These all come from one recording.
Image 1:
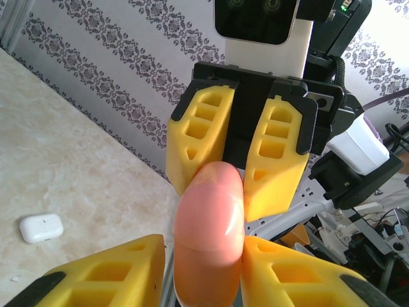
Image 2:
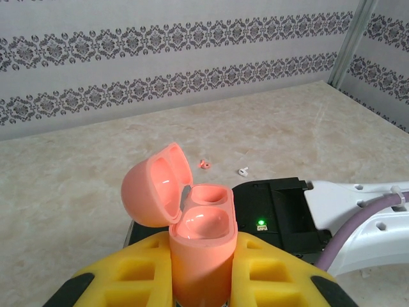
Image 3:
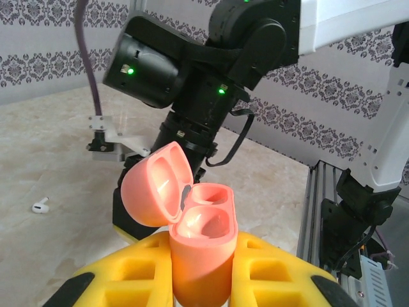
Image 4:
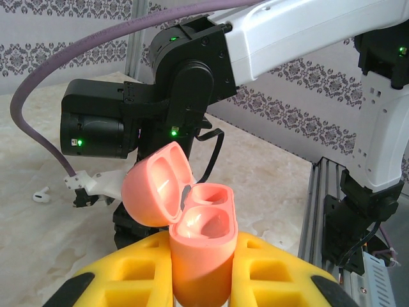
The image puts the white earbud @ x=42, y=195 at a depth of thirty-six centimetres.
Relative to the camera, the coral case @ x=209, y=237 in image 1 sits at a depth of seven centimetres.
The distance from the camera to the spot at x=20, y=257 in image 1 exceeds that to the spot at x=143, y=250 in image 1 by twenty-nine centimetres.
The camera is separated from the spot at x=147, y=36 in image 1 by sixty-eight centimetres.
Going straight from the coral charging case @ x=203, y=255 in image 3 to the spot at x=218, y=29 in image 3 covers twenty-one centimetres.
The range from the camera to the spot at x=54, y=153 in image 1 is fifty-four centimetres.
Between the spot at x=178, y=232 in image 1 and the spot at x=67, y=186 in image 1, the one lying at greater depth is the spot at x=67, y=186 in image 1.
